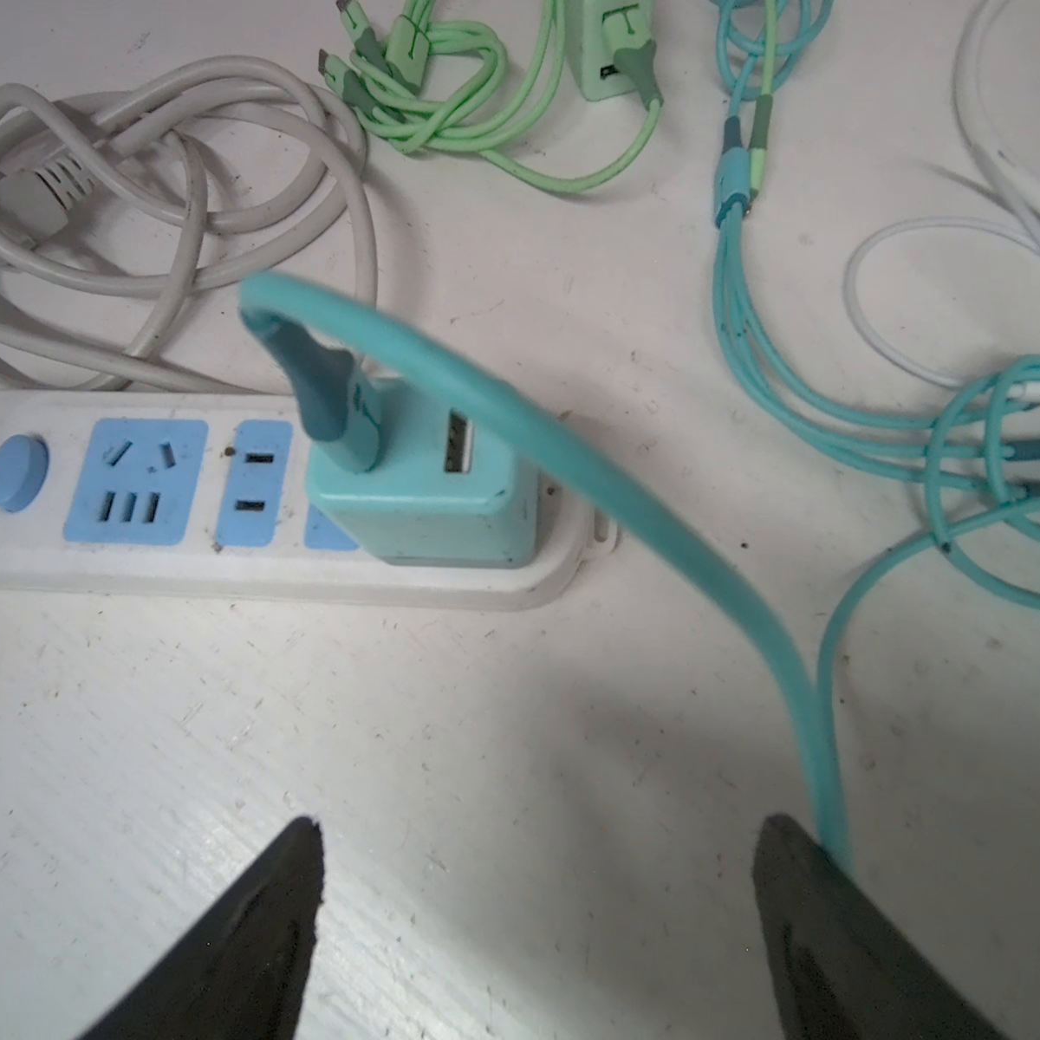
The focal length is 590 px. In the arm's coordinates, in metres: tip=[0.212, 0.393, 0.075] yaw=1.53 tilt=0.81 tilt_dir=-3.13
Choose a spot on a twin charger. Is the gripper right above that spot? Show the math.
Twin charger: at (426, 503)
Spot straight below the gripper: (551, 800)
Offset right in the image ≈ -0.019 m
Offset up in the image ≈ 0.052 m
Image right, in the arm's axes = (cos(yaw), sin(yaw)) = (cos(1.53), sin(1.53)) = (0.041, 0.999)
Image up, in the arm's axes = (-sin(yaw), cos(yaw)) = (-0.999, 0.041)
Move = offset right · image right + offset up · image up = -0.019 · (0.041, 0.999) + 0.052 · (-0.999, 0.041) = (-0.053, -0.017) m
New position = tip + move = (0.212, 0.393) + (-0.053, -0.017) = (0.159, 0.376) m
Distance to move = √((-0.053)² + (-0.017)²) = 0.056 m
Lined up (within 0.02 m)? 0.056 ≥ 0.02, so no
